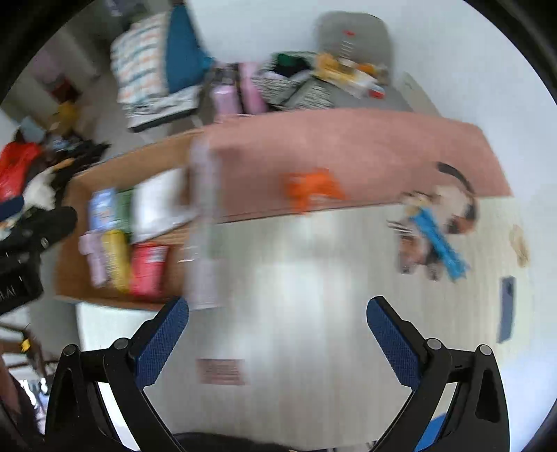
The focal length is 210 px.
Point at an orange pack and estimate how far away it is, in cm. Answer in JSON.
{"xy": [310, 190], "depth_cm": 34.0}
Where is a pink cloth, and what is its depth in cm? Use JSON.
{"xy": [331, 150], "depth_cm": 38.9}
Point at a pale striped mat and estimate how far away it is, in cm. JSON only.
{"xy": [296, 261], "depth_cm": 33.9}
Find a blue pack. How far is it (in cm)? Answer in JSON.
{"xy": [439, 243], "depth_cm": 31.5}
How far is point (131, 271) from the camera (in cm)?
30.6
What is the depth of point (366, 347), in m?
0.29
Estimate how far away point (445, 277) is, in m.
0.31
